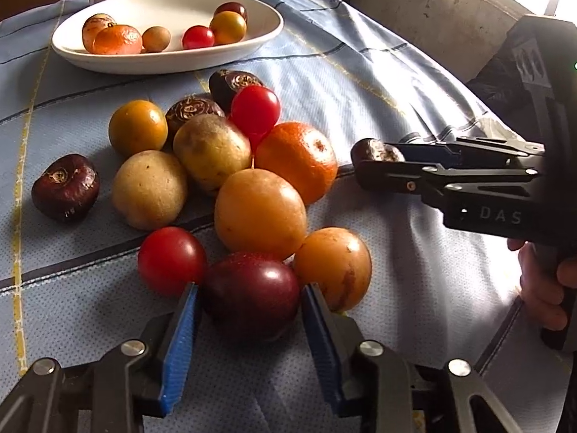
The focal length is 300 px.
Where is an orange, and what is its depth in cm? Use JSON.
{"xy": [294, 150], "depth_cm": 15.1}
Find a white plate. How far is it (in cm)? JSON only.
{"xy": [174, 8], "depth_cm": 34.4}
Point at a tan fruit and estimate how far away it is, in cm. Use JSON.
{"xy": [149, 186], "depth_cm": 14.0}
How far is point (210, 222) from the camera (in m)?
0.16
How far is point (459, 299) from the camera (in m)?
0.15
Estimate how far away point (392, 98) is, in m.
0.26
